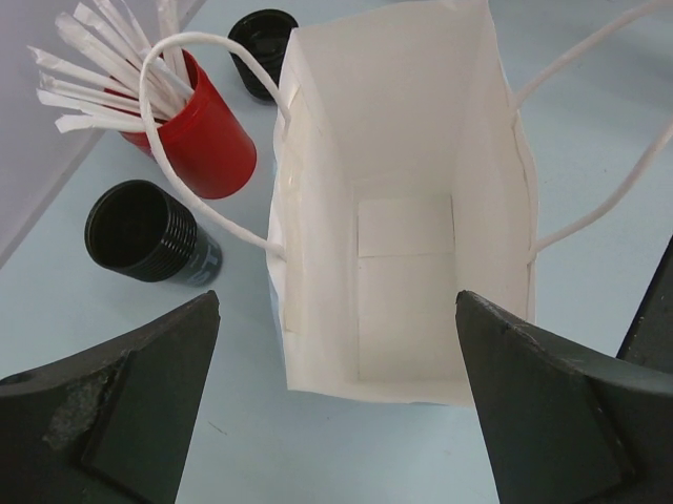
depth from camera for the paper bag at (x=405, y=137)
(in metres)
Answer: 0.360 m
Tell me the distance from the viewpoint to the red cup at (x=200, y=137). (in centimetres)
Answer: 41.8 cm
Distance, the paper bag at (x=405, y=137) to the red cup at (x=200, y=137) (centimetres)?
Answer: 20.9 cm
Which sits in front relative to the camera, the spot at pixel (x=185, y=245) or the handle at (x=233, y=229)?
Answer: the handle at (x=233, y=229)
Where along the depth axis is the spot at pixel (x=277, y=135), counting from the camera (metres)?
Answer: 0.232 m
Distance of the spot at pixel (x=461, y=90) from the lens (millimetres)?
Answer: 294 mm
